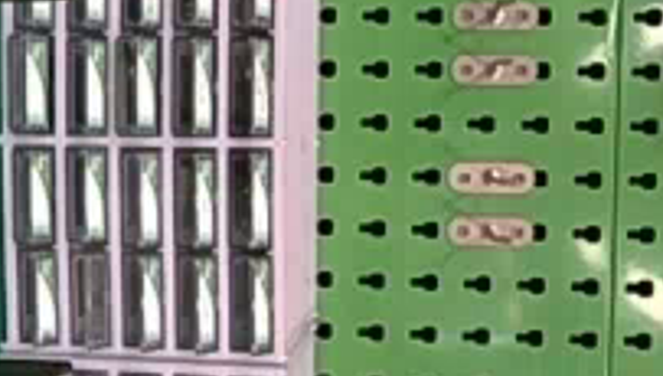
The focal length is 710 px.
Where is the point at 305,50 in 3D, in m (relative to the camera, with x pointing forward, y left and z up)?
(0.605, 0.021, 0.117)

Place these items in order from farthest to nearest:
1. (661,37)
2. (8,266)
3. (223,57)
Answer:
1. (661,37)
2. (8,266)
3. (223,57)

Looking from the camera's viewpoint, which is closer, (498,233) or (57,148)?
(57,148)

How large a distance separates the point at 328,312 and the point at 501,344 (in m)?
0.166

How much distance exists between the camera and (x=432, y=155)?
65.7cm

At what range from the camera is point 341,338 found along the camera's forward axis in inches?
26.70

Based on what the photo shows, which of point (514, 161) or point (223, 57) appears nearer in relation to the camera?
point (223, 57)

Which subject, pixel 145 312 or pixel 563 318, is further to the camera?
pixel 563 318

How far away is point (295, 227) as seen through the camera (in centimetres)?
58.1

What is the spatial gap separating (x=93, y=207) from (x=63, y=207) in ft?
0.073

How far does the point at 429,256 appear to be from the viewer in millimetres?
662

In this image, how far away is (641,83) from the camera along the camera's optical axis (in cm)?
62.4

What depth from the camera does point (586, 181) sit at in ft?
2.110

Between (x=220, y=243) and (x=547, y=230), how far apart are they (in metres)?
0.304

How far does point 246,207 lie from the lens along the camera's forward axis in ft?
1.757

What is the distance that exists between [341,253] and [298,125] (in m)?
0.150

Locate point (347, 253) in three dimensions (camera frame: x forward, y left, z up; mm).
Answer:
(673, -16, -62)

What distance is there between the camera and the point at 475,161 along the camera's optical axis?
651 millimetres

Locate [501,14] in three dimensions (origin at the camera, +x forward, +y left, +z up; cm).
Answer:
(64.0, -15.7, 16.0)

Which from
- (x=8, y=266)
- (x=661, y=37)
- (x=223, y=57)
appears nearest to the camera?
(x=223, y=57)

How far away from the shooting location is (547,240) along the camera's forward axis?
644mm

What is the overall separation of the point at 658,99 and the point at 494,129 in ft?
0.493

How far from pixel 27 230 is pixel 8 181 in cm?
4.1
